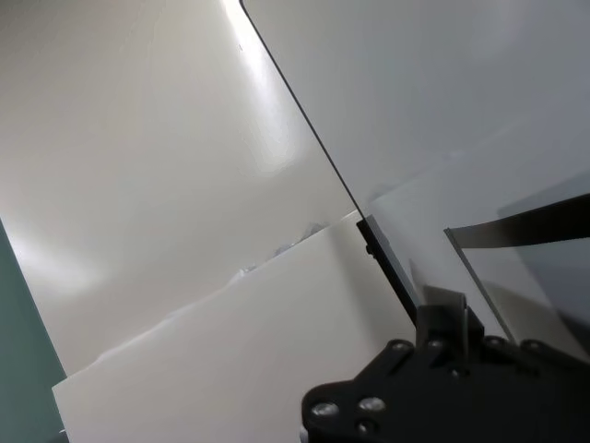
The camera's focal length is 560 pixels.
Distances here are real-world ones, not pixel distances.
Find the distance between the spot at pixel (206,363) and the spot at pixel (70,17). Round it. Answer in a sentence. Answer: I get 4ft.
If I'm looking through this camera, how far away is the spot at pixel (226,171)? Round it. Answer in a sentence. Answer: The spot at pixel (226,171) sits about 5ft away.
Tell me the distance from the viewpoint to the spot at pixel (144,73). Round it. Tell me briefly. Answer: Roughly 5ft from the viewpoint.
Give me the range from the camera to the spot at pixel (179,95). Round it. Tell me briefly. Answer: Maybe 5ft.
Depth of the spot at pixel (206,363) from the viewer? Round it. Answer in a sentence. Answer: Its depth is about 4ft.
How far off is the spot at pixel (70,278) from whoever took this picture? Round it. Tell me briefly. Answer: About 5ft.
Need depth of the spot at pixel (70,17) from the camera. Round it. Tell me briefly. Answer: Somewhere near 5ft.
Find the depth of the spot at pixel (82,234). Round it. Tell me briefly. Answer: About 5ft.
